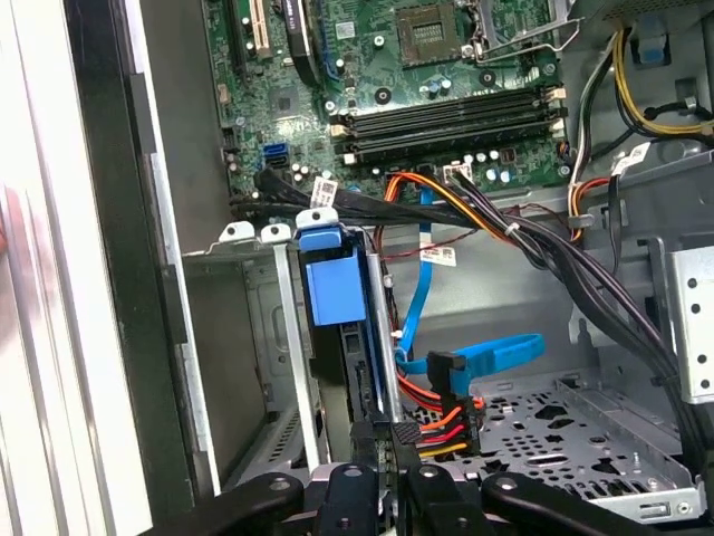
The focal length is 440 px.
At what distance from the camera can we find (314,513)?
0.342 ft

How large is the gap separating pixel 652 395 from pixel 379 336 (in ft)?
0.627

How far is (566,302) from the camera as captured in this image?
1.091ft

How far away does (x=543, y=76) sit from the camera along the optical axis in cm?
31.1

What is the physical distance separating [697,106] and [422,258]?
9.31 inches

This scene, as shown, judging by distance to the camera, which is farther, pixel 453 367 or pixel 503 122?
pixel 503 122

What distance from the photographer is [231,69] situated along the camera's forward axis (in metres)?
0.321

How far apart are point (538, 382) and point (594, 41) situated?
9.73 inches

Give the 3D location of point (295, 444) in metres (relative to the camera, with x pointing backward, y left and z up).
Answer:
(-0.253, 0.034, -0.099)

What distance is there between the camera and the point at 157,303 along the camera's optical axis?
6.68 inches

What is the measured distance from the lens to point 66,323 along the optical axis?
0.358 meters

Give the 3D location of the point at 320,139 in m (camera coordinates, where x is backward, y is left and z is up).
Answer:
(-0.321, 0.024, 0.097)

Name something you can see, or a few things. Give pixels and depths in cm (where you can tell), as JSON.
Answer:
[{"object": "green motherboard", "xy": [425, 68], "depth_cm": 31.6}, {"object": "disk", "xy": [350, 335], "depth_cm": 18.8}, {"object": "drive cage", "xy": [283, 335]}, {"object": "blue data cable", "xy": [481, 359]}]

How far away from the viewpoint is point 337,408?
0.189 metres

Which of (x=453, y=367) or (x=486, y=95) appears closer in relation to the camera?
(x=453, y=367)

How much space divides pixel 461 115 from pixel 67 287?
33.5 centimetres

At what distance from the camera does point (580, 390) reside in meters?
0.318

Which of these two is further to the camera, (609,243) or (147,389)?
(609,243)
